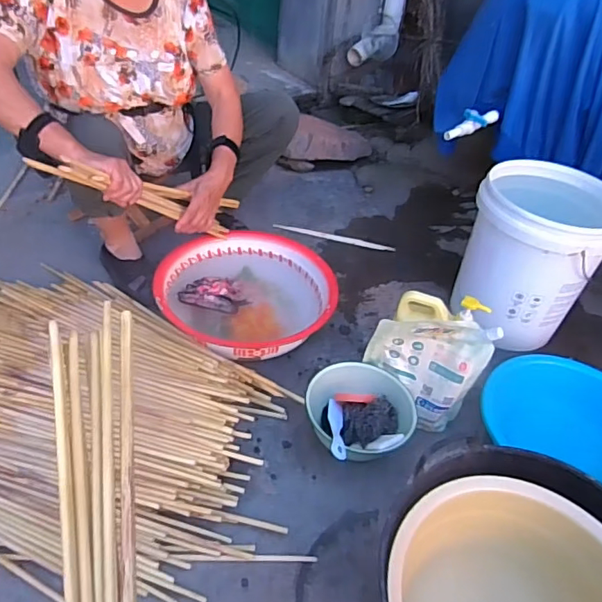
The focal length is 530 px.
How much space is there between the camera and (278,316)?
1.19 meters

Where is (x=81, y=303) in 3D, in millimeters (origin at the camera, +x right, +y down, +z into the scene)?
(-462, 5, 1110)

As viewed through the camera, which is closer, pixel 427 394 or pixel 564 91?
pixel 427 394

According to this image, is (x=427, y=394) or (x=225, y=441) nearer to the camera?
(x=225, y=441)

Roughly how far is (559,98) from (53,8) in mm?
1084

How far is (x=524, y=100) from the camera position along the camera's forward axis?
50.03 inches

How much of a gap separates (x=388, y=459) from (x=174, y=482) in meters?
0.38

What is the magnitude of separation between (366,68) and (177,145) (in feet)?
3.80

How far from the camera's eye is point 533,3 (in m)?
1.19

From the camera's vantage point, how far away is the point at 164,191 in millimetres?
1010

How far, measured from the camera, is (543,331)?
3.792 feet

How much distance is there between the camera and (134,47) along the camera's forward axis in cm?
102.3

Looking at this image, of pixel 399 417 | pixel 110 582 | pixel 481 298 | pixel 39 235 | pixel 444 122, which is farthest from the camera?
pixel 444 122

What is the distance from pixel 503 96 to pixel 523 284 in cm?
52.4

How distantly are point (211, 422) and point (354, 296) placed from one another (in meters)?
0.53

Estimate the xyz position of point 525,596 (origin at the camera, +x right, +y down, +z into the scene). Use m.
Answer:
(0.324, 0.427, 0.762)

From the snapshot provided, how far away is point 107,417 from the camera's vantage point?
41.5cm

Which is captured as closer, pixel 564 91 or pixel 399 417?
pixel 399 417

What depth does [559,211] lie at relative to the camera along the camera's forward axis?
1.08 m

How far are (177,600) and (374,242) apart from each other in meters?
1.01

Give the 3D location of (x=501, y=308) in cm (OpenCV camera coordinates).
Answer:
(43.1, 1.7, 113.6)

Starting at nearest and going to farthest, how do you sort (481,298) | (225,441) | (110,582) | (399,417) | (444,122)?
(110,582), (225,441), (399,417), (481,298), (444,122)

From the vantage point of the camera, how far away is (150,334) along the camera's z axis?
106.0 cm
